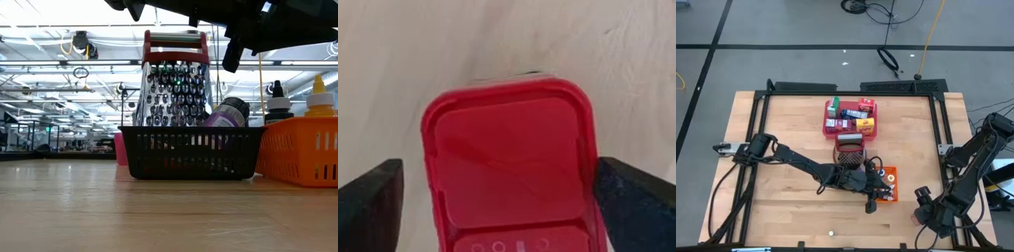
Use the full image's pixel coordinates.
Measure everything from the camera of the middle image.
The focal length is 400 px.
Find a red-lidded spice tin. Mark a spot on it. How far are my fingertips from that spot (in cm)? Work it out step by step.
Where the fingertips would meet: pixel (498, 173), depth ≈ 10.9 cm
Red-lidded spice tin: pixel (514, 189), depth ≈ 10.5 cm
Ahead = object depth - fingertip depth = 10.5 - 10.9 = -0.4 cm
Right of the fingertips ≈ 0.4 cm
Down from the fingertips ≈ 0.4 cm
Distance = √(ahead² + right² + down²) = √((-0.4)² + 0.4² + 0.4²) = 0.7 cm
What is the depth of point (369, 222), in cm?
7.8
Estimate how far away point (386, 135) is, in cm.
19.7
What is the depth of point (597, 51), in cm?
17.6
